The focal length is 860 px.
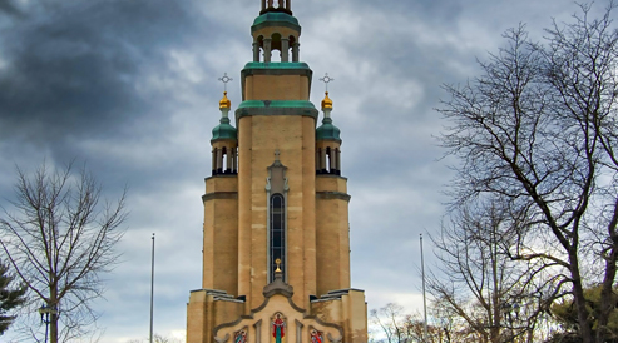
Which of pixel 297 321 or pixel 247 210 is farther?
pixel 247 210

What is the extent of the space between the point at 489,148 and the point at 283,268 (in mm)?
29162

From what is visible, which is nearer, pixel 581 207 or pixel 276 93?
pixel 581 207

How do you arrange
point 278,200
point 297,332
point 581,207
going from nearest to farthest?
1. point 581,207
2. point 297,332
3. point 278,200

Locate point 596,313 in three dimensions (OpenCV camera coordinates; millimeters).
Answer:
(5583, 2768, 17057)

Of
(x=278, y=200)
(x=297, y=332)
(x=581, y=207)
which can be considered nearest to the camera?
(x=581, y=207)

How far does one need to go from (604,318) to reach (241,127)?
33603mm

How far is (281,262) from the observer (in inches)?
1789

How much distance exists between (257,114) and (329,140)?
5581mm

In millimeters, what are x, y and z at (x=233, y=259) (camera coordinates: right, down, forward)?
(-4185, 4908, 47801)

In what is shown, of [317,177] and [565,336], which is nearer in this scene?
[565,336]

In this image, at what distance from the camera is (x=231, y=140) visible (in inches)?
2027

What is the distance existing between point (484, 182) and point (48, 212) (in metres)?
20.2

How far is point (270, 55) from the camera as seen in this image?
5085cm

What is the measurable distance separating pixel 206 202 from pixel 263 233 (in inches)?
212

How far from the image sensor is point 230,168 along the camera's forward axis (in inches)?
2009

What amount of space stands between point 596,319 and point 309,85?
34.1m

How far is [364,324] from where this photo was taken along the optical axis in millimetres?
43720

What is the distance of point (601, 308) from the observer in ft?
52.7

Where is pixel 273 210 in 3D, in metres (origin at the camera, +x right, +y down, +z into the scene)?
(-1.89, 2.12, 46.20)

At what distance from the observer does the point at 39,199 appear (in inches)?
1276

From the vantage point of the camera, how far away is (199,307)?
43.5 metres

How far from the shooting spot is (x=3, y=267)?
3992 cm
